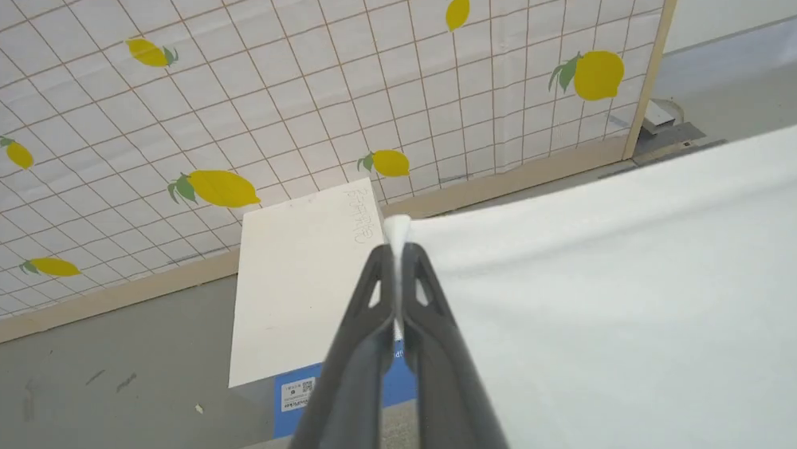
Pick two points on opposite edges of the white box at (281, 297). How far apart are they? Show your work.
Physical size ≈ 32.5 cm
Edge pixels: (239, 386), (334, 187)
Size in the image = √((334 − 239)² + (386 − 187)²) = 221 px
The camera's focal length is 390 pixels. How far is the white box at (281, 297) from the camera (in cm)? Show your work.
Depth = focal length × physical size ÷ size in the image = 390 × 32.5 ÷ 221 = 57.4 cm
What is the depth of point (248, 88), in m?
0.505
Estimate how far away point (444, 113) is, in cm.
58.7
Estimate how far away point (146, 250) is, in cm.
68.0
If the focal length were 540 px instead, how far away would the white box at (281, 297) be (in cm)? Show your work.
Depth = focal length × physical size ÷ size in the image = 540 × 32.5 ÷ 221 = 79.4 cm
